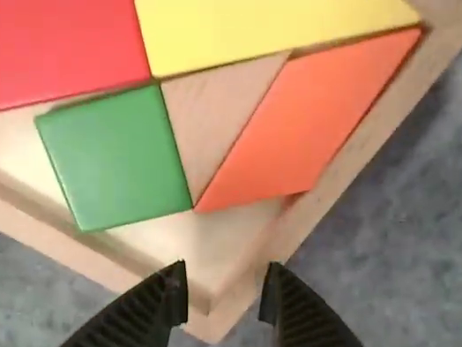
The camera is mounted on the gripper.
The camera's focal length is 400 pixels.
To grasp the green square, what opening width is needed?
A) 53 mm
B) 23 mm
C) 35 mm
C)
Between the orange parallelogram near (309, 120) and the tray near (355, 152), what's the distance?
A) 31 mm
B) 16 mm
B)
